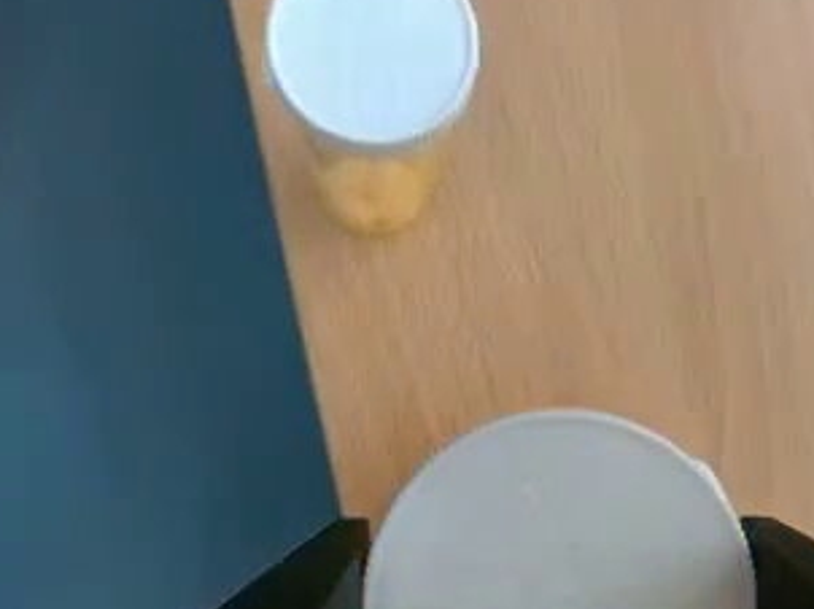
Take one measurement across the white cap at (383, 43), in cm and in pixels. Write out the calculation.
Real size ≈ 2.6 cm
Edges: (268, 43), (475, 43)
Size in pixels = 475 − 268 = 207 px
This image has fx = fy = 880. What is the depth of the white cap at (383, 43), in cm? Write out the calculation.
Distance from the camera = focal length × real size ÷ size in pixels = 880 × 2.6 ÷ 207 = 11.1 cm
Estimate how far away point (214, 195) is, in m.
0.210
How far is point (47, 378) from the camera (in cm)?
20.3
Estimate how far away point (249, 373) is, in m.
0.209
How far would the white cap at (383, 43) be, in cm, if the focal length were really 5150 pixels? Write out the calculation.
Distance from the camera = focal length × real size ÷ size in pixels = 5150 × 2.6 ÷ 207 = 64.7 cm
